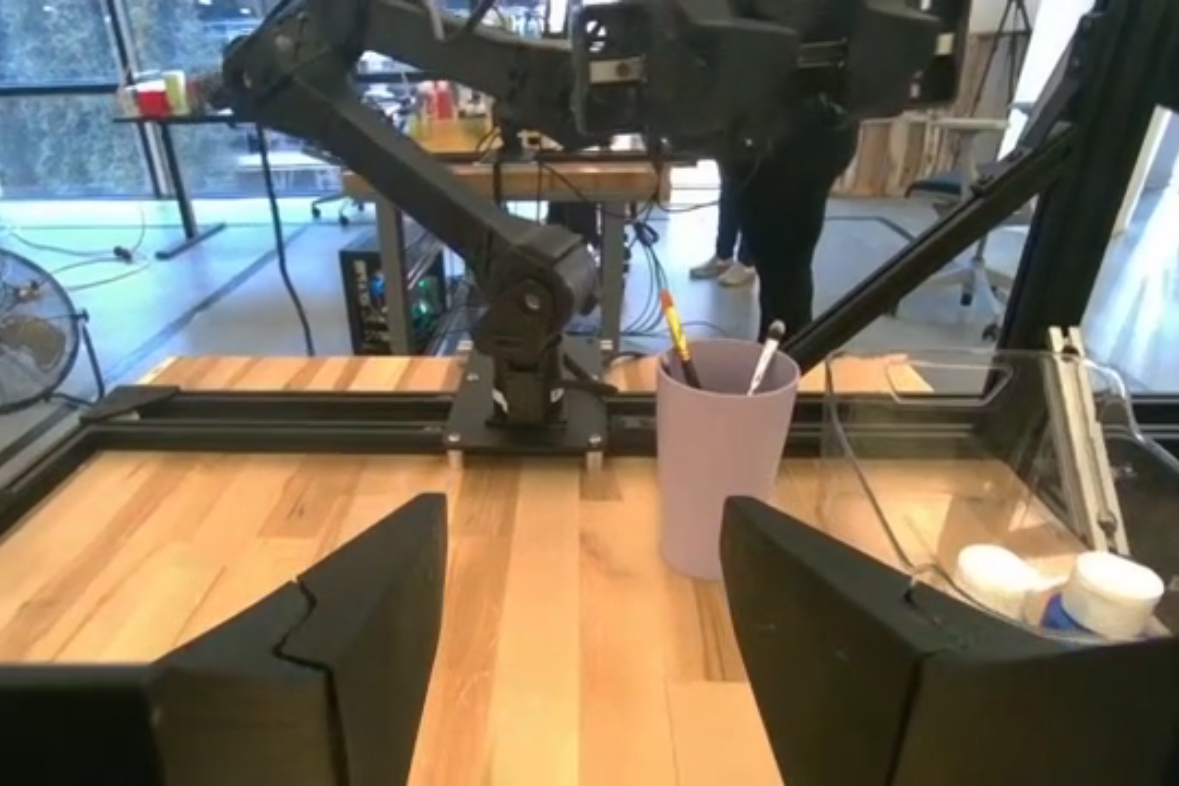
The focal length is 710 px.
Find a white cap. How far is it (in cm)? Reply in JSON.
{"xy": [1114, 588], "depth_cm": 26.6}
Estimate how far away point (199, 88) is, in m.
3.917
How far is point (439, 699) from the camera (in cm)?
35.7
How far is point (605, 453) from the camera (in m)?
0.554
